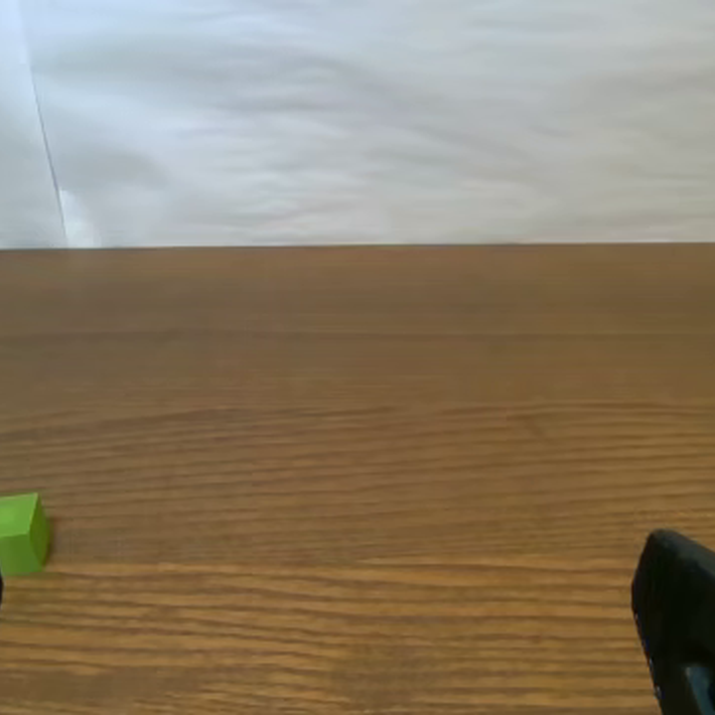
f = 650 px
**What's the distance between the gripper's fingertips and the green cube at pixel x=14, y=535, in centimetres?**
24.3

